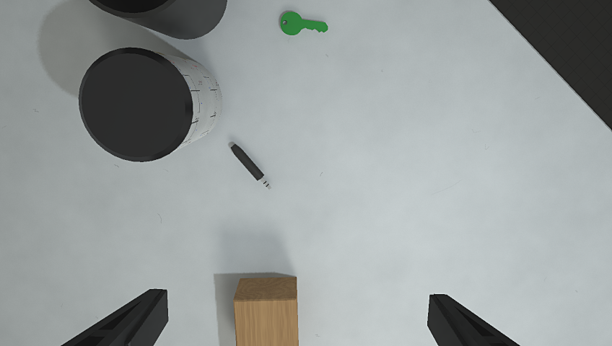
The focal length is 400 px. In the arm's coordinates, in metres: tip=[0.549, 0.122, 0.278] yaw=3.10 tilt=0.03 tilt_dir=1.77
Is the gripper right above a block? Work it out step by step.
Block: pixel (266, 312)
Where the gripper would land: (299, 151)
Offset right in the picture ≈ -0.027 m
Offset up in the picture ≈ -0.140 m
Picture right, in the arm's axes = (cos(yaw), sin(yaw)) = (cos(3.10), sin(3.10)) = (-0.999, 0.042)
Picture up, in the arm's axes = (-sin(yaw), cos(yaw)) = (-0.042, -0.999)
Move = offset right · picture right + offset up · picture up = -0.027 · (-0.999, 0.042) + (-0.140) · (-0.042, -0.999) = (0.033, 0.139) m
Goal = tip + move = (0.549, 0.122) + (0.033, 0.139) = (0.582, 0.261) m
Length of the move = √(0.033² + 0.139²) = 0.143 m
Lined up (within 0.02 m)? 0.143 ≥ 0.02, so no
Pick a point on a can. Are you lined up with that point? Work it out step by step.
Can: pixel (147, 103)
Where the gripper would land: (299, 151)
Offset right in the picture ≈ -0.098 m
Offset up in the picture ≈ 0.047 m
Picture right, in the arm's axes = (cos(yaw), sin(yaw)) = (cos(3.10), sin(3.10)) = (-0.999, 0.042)
Picture up, in the arm's axes = (-sin(yaw), cos(yaw)) = (-0.042, -0.999)
Move = offset right · picture right + offset up · picture up = -0.098 · (-0.999, 0.042) + 0.047 · (-0.042, -0.999) = (0.096, -0.051) m
Goal = tip + move = (0.549, 0.122) + (0.096, -0.051) = (0.645, 0.071) m
Length of the move = √(0.096² + (-0.051)²) = 0.109 m
Lined up (within 0.02 m)? 0.109 ≥ 0.02, so no
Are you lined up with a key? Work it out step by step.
Key: pixel (299, 24)
Where the gripper would land: (299, 151)
Offset right in the picture ≈ -0.002 m
Offset up in the picture ≈ 0.113 m
Picture right, in the arm's axes = (cos(yaw), sin(yaw)) = (cos(3.10), sin(3.10)) = (-0.999, 0.042)
Picture up, in the arm's axes = (-sin(yaw), cos(yaw)) = (-0.042, -0.999)
Move = offset right · picture right + offset up · picture up = -0.002 · (-0.999, 0.042) + 0.113 · (-0.042, -0.999) = (-0.003, -0.113) m
Goal = tip + move = (0.549, 0.122) + (-0.003, -0.113) = (0.546, 0.009) m
Length of the move = √((-0.003)² + (-0.113)²) = 0.113 m
Lined up (within 0.02 m)? 0.113 ≥ 0.02, so no
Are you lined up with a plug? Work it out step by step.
Plug: pixel (249, 164)
Where the gripper would land: (299, 151)
Offset right in the picture ≈ -0.046 m
Offset up in the picture ≈ -0.012 m
Picture right, in the arm's axes = (cos(yaw), sin(yaw)) = (cos(3.10), sin(3.10)) = (-0.999, 0.042)
Picture up, in the arm's axes = (-sin(yaw), cos(yaw)) = (-0.042, -0.999)
Move = offset right · picture right + offset up · picture up = -0.046 · (-0.999, 0.042) + (-0.012) · (-0.042, -0.999) = (0.046, 0.010) m
Goal = tip + move = (0.549, 0.122) + (0.046, 0.010) = (0.595, 0.132) m
Length of the move = √(0.046² + 0.010²) = 0.047 m
Lined up (within 0.02 m)? 0.047 ≥ 0.02, so no
